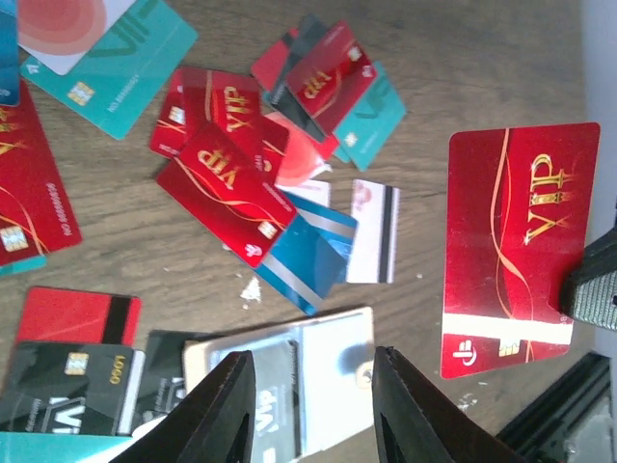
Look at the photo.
After turning the image a quarter turn clockwise, would the red card at [519, 182] sit below or above the dark card at [65, 388]? -> Below
To push the red card at [519, 182] toward the gripper, which side of it should your hand go on, left or right, as seen from the camera? -> Right
Rotate the picture 90 degrees clockwise: which edge, top or bottom, is the dark card at [65, 388] now closer to? -> Top
If each object's y is its pixel distance from the top edge of the image, which is nearer zero, the dark card at [65, 388] or the red card at [519, 182]? -> The red card
For a loop over y counting up from 0 in top-left-origin pixel coordinates, which is reached first, the dark card at [65, 388] or the red card at [519, 182]? -> The red card
